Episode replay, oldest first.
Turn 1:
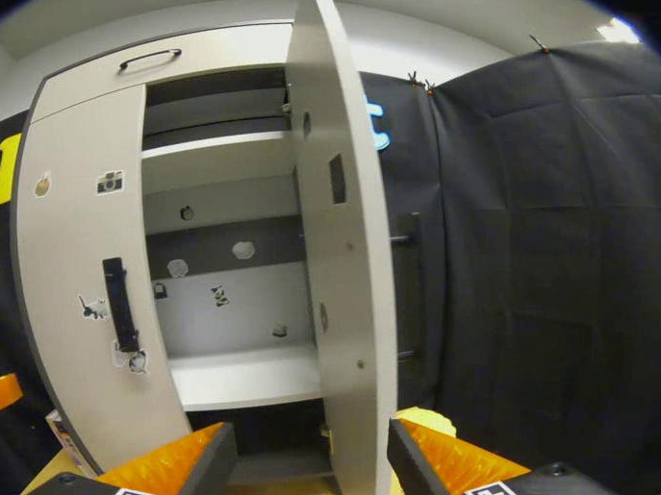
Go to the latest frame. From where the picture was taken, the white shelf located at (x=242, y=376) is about 446 mm away.
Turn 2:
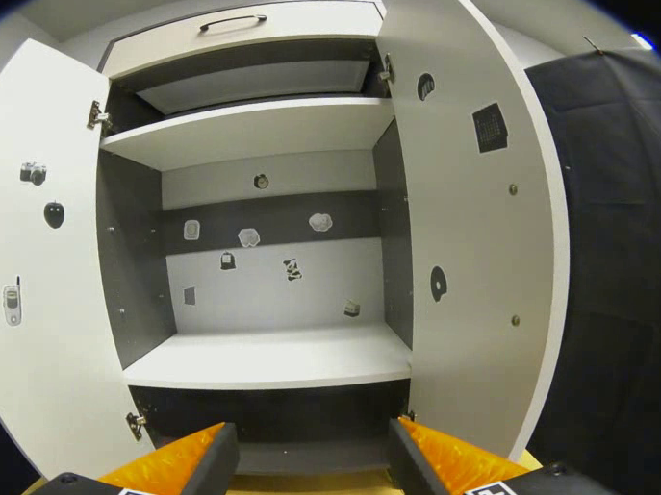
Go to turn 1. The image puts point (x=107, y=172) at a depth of 288 mm.
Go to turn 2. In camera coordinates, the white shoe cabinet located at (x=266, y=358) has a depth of 424 mm.
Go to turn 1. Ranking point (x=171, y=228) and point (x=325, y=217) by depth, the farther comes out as point (x=171, y=228).
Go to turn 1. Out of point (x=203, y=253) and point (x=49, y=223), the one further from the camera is point (x=203, y=253).
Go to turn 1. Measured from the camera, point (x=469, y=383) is 856 mm away.
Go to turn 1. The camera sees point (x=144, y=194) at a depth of 543 mm.
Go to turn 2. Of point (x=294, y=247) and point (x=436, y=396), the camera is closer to point (x=436, y=396).
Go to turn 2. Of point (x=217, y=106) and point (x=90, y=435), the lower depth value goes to point (x=90, y=435).
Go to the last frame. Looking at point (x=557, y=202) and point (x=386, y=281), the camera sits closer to point (x=557, y=202).
